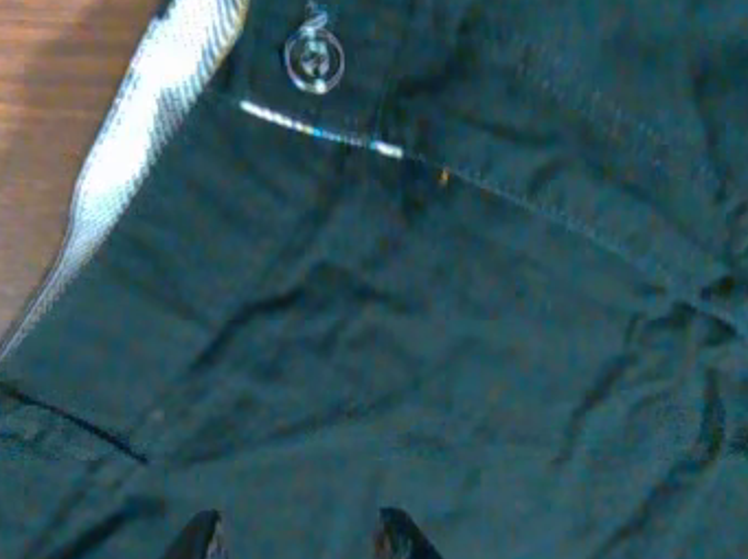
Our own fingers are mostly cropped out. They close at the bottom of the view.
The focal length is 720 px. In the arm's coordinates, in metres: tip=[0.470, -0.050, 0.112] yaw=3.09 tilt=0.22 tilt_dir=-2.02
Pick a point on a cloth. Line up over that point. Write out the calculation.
Cloth: pixel (525, 294)
Going straight down, the gripper lands at: (272, 318)
Error right in the image ≈ 0.077 m
Error up in the image ≈ 0.003 m
Image right, in the arm's axes = (cos(yaw), sin(yaw)) = (cos(3.09), sin(3.09)) = (-0.999, 0.052)
Image up, in the arm's axes = (-sin(yaw), cos(yaw)) = (-0.052, -0.999)
Move = error right × image right + error up × image up = 0.077 × (-0.999, 0.052) + 0.003 × (-0.052, -0.999) = (-0.077, 0.001) m
New position = tip + move = (0.470, -0.050) + (-0.077, 0.001) = (0.393, -0.049) m
Length of the move = √((-0.077)² + 0.001²) = 0.077 m
Already lined up (within 0.02 m)? 0.077 ≥ 0.02, so no
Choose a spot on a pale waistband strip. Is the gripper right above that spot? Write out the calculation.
Pale waistband strip: pixel (152, 119)
Going straight down, the gripper lands at: (272, 318)
Error right in the image ≈ -0.030 m
Error up in the image ≈ 0.055 m
Image right, in the arm's axes = (cos(yaw), sin(yaw)) = (cos(3.09), sin(3.09)) = (-0.999, 0.052)
Image up, in the arm's axes = (-sin(yaw), cos(yaw)) = (-0.052, -0.999)
Move = error right × image right + error up × image up = -0.030 × (-0.999, 0.052) + 0.055 × (-0.052, -0.999) = (0.027, -0.057) m
New position = tip + move = (0.470, -0.050) + (0.027, -0.057) = (0.497, -0.107) m
Length of the move = √(0.027² + (-0.057)²) = 0.063 m
Lined up (within 0.02 m)? 0.063 ≥ 0.02, so no
